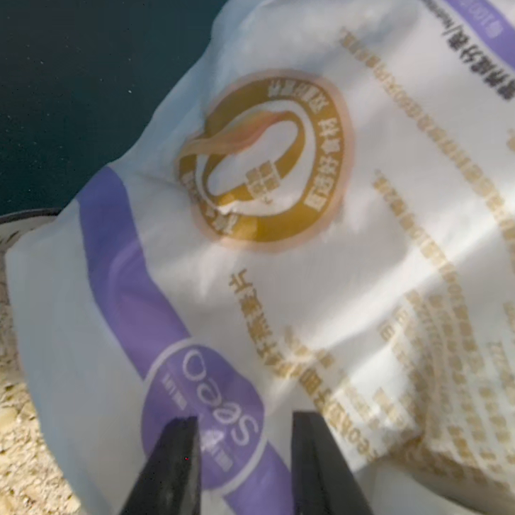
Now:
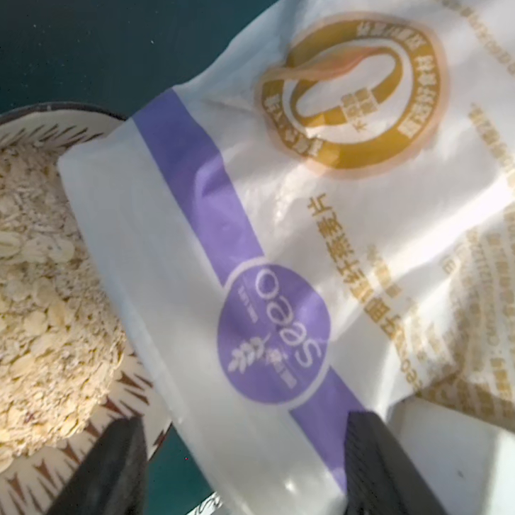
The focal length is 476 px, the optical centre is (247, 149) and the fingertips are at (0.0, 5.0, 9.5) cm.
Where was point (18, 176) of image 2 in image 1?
out of view
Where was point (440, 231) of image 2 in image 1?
[356, 310]
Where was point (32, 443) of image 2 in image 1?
out of view
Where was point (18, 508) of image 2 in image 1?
out of view
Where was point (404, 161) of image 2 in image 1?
[316, 235]
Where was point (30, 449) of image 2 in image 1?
out of view
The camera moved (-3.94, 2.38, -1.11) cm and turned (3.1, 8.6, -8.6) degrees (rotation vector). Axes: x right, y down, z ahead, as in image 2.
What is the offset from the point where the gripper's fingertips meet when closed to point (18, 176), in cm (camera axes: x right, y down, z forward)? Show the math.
Same point in image 1: out of view, so can't triangulate
Depth: about 13.0 cm
Right of the camera = (x - centre x) * depth / focal length = (18 - 247) * 13.0 / 476 = -6.3 cm
Down from the camera = (y - centre y) * depth / focal length = (176 - 149) * 13.0 / 476 = 0.7 cm
Offset = (right, down, depth) - fingertips = (-6.3, 0.7, 13.0) - (0.0, 5.0, 9.5) = (-6.3, -4.3, 3.5) cm
Between the fingers? no
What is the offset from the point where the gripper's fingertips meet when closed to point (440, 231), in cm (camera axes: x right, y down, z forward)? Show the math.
Same point in image 1: (356, 310)
Lens distortion: small
Without the rotation = (356, 310) rotated by (-3.1, -8.6, 8.6) degrees = (257, 345)
Shift in x = 257 - 440 = -183 px
Pixels from centre = 257 - 247 = 10 px
Depth = (focal length * move right - pixels from centre * move ahead) / shift = (476 * (-3.94) - 10 * (-1.11)) / (-183) = (-1875.44 - (-11.1)) / (-183) = -1864.34 / (-183) = 10.2 cm
Right of the camera: about 4.1 cm
Down from the camera: about 1.6 cm
Offset = (right, down, depth) - fingertips = (4.1, 1.6, 10.2) - (0.0, 5.0, 9.5) = (4.1, -3.4, 0.7) cm
Between the fingers? no
